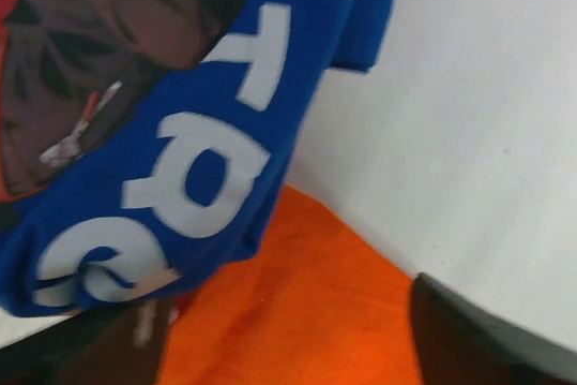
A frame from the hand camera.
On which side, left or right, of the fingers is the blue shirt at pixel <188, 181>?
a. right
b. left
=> b.
